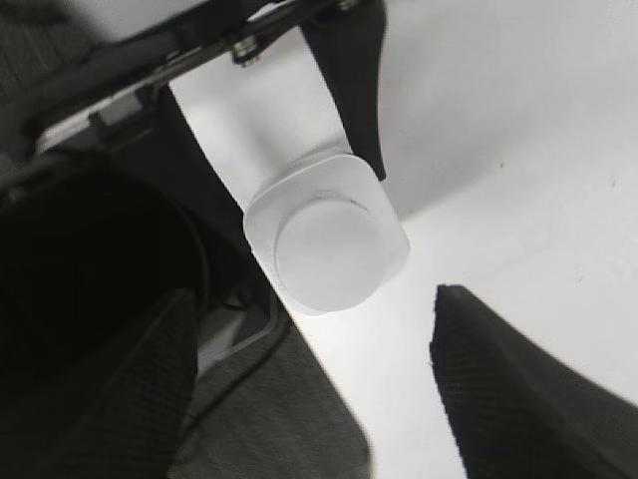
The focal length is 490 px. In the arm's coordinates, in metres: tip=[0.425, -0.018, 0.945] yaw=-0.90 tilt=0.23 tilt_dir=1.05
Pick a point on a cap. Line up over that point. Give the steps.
Cap: at (329, 248)
Spot straight below the gripper: (326, 265)
Offset right in the picture ≈ 0.001 m
Offset up in the picture ≈ 0.006 m
Picture right, in the arm's axes = (cos(yaw), sin(yaw)) = (cos(-0.90), sin(-0.90)) = (0.622, -0.783)
Picture up, in the arm's axes = (-sin(yaw), cos(yaw)) = (0.783, 0.622)
Move = offset right × picture right + offset up × picture up = 0.001 × (0.622, -0.783) + 0.006 × (0.783, 0.622) = (0.005, 0.003) m
New position = tip + move = (0.425, -0.018) + (0.005, 0.003) = (0.430, -0.015) m
Distance to move = √(0.005² + 0.003²) = 0.006 m
Already lined up (within 0.02 m)? 0.006 < 0.02, so yes
